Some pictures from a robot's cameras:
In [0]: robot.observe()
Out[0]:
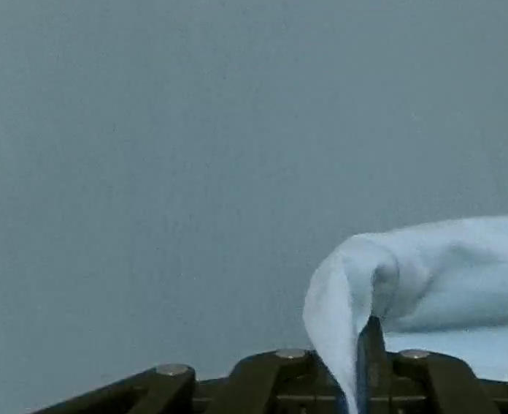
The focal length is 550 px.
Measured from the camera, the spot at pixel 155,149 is 0.231 meters away.
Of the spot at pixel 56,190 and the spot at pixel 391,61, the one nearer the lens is the spot at pixel 56,190.
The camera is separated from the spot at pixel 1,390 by 0.176 meters.
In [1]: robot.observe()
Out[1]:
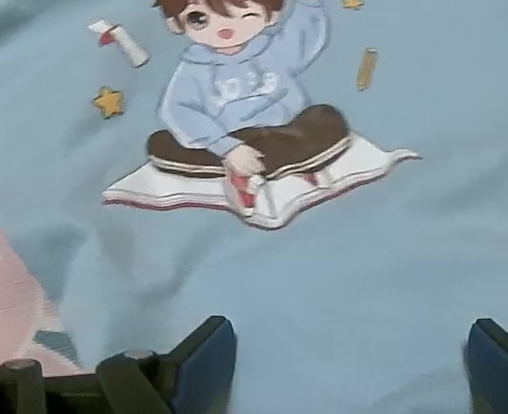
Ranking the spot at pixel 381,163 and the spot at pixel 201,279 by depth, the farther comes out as the spot at pixel 381,163.
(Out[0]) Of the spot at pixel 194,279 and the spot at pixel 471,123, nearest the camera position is the spot at pixel 194,279.
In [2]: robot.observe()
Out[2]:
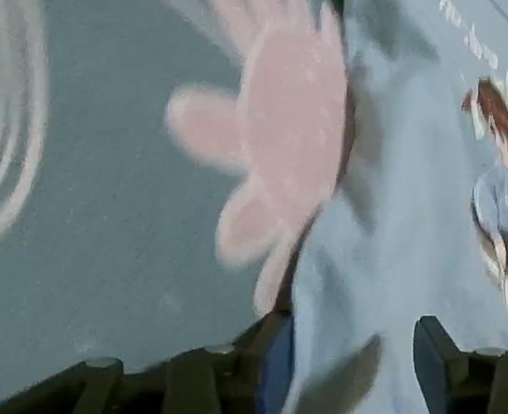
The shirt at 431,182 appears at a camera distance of 0.222 meters.
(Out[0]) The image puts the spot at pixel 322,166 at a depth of 0.225 meters.
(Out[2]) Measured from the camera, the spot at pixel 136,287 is 0.121 meters away.
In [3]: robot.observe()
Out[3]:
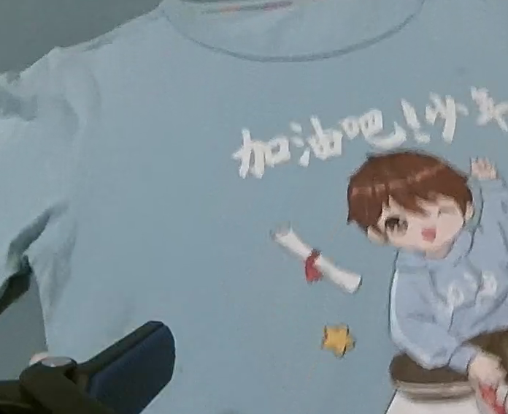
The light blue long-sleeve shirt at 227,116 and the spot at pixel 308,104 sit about 0.046 meters from each other.
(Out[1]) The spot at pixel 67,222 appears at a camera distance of 0.182 meters.
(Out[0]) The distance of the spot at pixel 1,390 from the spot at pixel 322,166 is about 0.157 meters.
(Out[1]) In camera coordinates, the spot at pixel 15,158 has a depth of 0.205 meters.
